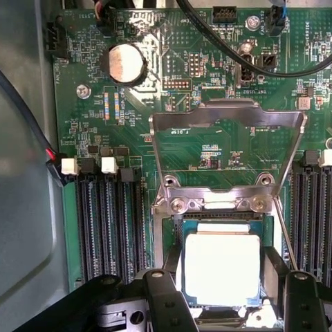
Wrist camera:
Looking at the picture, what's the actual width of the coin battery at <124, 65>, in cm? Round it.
Just about 2cm.
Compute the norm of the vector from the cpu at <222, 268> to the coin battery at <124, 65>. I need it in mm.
Best guess: 118mm.
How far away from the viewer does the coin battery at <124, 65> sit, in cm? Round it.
Its depth is about 14cm.
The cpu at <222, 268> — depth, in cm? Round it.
It's roughly 14cm from the lens.
